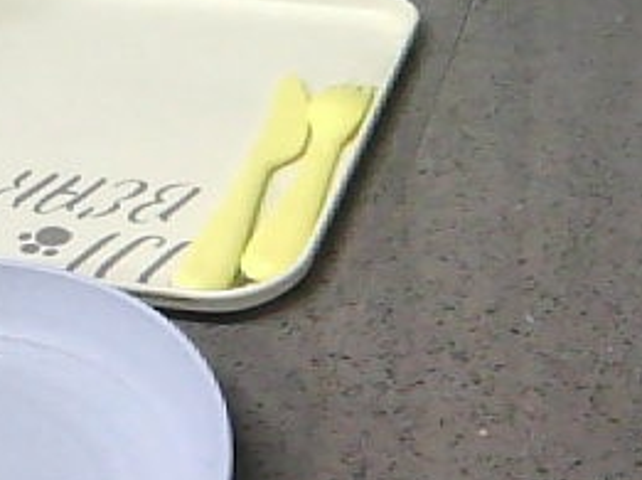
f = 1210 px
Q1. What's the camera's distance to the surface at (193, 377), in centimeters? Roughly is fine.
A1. 38 centimeters.

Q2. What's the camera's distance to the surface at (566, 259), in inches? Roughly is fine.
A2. 18 inches.

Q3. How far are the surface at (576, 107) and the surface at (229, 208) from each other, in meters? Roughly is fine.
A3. 0.17 meters.

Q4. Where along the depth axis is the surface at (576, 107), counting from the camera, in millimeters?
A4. 559 millimeters.

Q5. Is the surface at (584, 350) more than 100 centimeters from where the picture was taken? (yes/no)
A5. No.

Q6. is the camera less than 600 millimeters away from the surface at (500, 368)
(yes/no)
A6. Yes.

